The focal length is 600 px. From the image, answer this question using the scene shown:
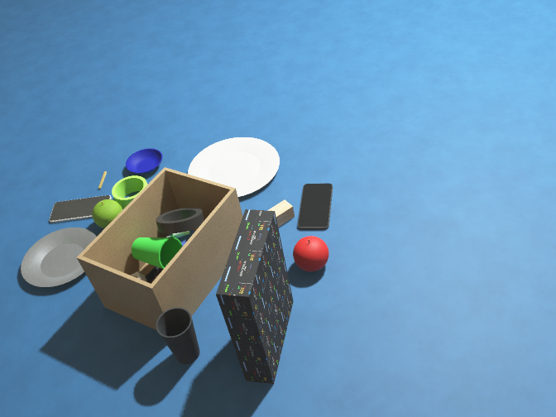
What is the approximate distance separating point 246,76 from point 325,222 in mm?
736

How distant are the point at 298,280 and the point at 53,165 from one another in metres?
0.869

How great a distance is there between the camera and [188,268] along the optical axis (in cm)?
124.6

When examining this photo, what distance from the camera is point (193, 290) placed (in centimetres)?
128.6

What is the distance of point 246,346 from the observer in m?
1.083

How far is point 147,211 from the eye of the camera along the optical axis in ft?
4.561

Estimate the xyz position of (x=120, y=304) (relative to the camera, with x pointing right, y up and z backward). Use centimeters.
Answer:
(-33.7, -20.6, -130.1)

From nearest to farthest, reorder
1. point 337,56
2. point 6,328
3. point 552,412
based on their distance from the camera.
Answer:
point 552,412 → point 6,328 → point 337,56

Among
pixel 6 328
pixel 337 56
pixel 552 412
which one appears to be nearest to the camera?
pixel 552 412

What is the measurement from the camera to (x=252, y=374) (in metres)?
1.152

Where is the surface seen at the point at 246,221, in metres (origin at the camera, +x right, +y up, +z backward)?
(-0.056, -0.023, -1.096)

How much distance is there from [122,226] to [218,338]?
326 millimetres

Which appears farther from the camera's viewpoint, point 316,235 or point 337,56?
point 337,56

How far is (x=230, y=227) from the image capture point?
135.2cm

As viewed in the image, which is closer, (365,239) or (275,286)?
(275,286)

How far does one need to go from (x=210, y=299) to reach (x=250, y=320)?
328mm

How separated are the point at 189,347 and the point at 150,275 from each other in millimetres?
258

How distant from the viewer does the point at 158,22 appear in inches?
91.95

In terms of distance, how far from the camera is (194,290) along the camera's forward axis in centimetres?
128.8

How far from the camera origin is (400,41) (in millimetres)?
1991

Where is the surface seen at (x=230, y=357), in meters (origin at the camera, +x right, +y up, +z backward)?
(-0.096, -0.301, -1.219)

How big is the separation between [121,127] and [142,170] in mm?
244
